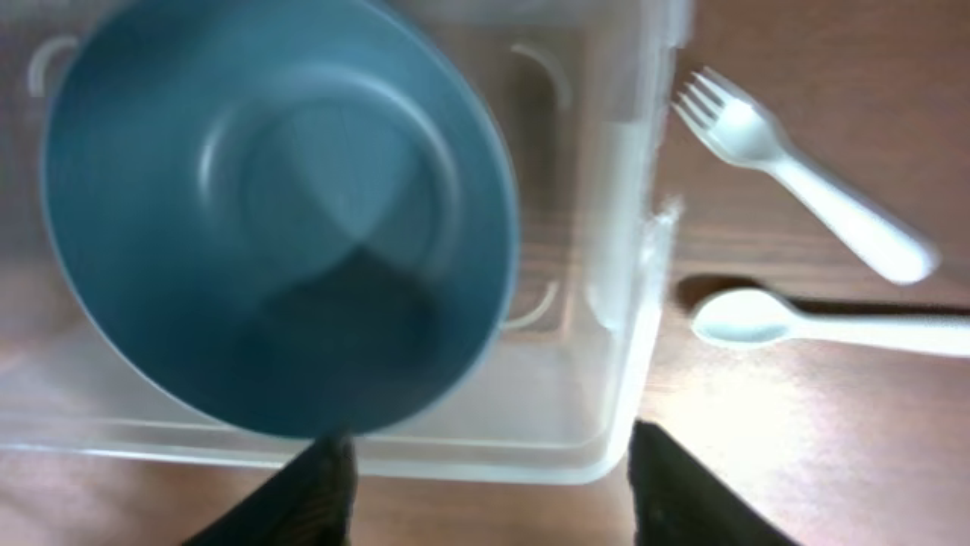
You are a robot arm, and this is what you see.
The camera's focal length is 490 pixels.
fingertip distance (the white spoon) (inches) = 8.9
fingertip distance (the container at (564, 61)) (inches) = 7.8
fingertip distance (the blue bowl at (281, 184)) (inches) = 7.3
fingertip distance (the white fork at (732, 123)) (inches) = 8.4
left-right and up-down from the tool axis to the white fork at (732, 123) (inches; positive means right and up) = (4.7, 1.5)
